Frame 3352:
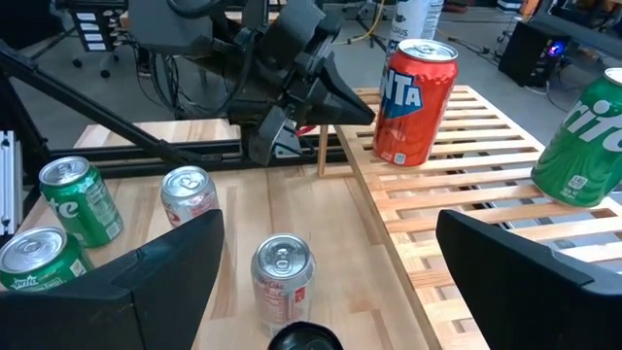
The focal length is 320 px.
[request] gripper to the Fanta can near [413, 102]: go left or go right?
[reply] right
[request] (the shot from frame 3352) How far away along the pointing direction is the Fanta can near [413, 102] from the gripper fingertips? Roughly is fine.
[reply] 21 centimetres
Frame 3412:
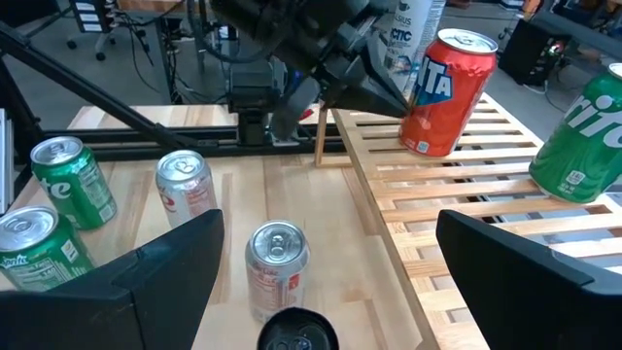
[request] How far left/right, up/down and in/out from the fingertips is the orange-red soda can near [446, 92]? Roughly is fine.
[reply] 12 centimetres right, 2 centimetres up, 21 centimetres forward
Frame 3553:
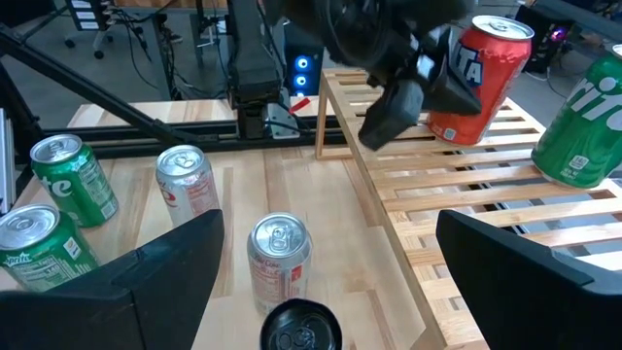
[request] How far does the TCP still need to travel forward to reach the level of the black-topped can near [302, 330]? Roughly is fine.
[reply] 6 centimetres
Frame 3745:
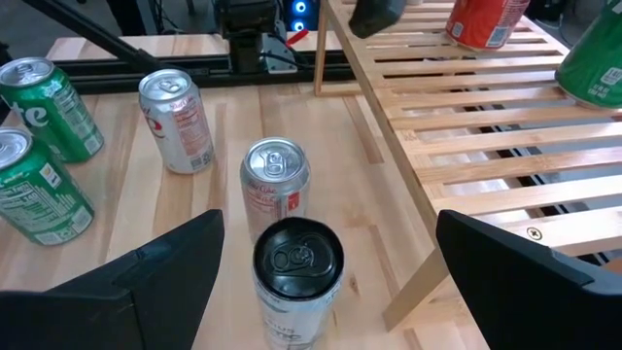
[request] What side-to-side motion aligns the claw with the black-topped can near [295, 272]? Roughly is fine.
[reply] 2 centimetres left
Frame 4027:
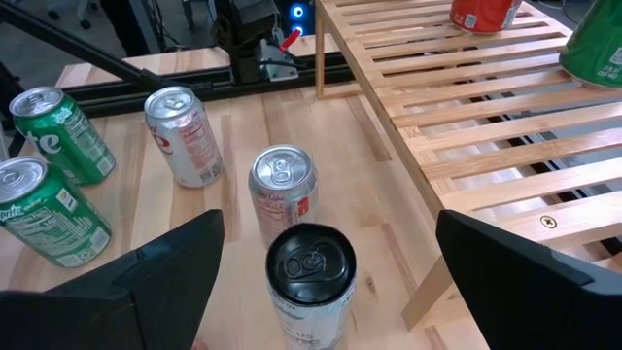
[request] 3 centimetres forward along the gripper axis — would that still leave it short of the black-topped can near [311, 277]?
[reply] yes
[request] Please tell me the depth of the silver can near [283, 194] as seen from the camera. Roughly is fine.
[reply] 27 centimetres
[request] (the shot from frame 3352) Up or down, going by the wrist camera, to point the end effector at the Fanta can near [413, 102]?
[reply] up
